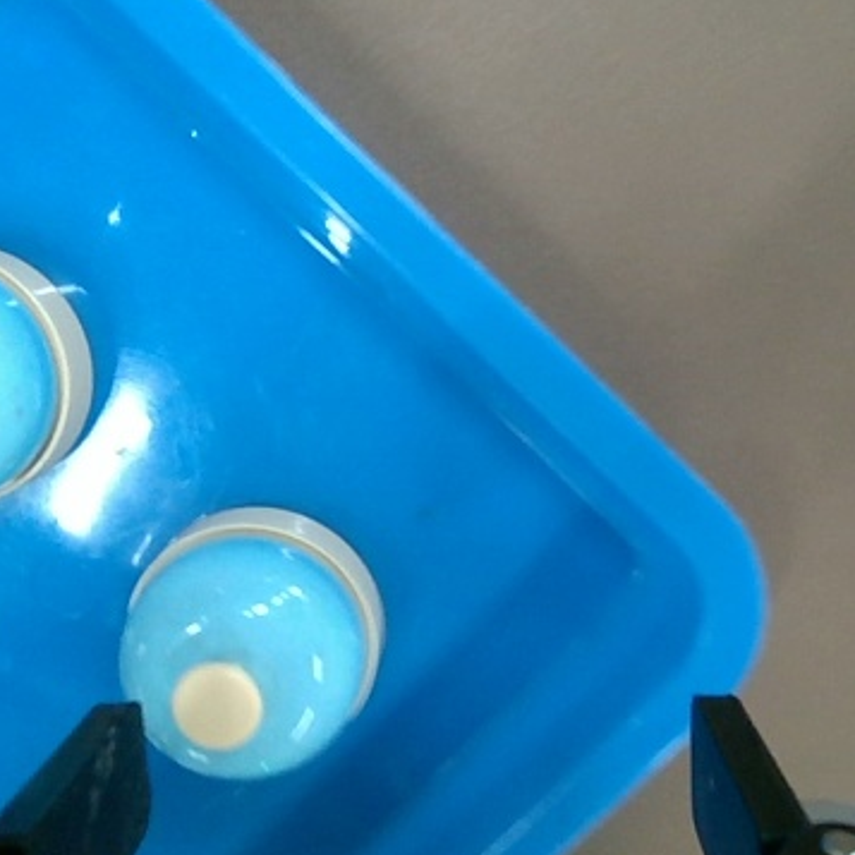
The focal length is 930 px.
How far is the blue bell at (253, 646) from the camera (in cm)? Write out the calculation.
Real size ~ 6.0 cm
Edge pixels: (160, 553), (339, 732)
Size in pixels = sqrt((339 - 160)**2 + (732 - 553)**2) = 253 px
Depth = focal length * real size / size in pixels = 930 * 6.0 / 253 = 22.1 cm
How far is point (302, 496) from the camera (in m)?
0.239
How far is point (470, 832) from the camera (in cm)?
23.1
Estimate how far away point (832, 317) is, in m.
0.233
